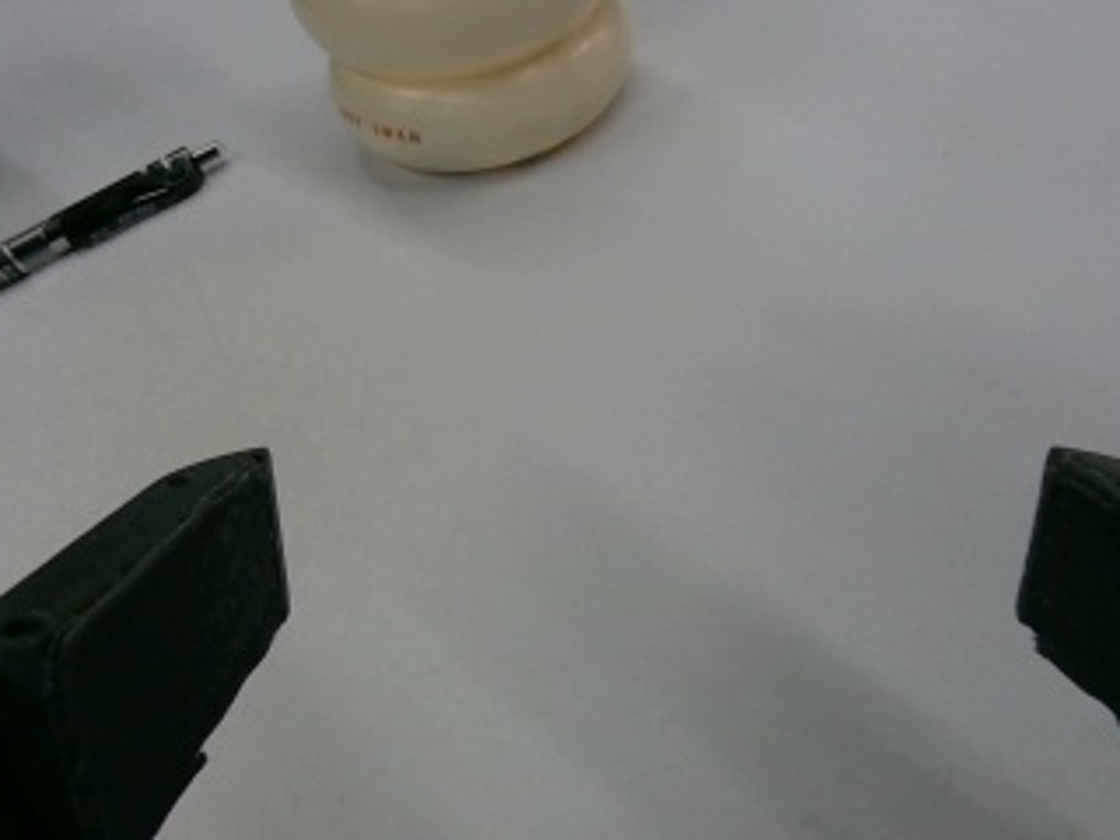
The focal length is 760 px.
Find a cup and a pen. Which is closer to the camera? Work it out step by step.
Cup: at (470, 82), depth ≈ 21.7 cm
Pen: at (12, 253), depth ≈ 24.6 cm
Depths: 21.7 < 24.6
Answer: cup
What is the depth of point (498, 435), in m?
0.182
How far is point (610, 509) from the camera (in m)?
0.166
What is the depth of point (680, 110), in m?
0.253
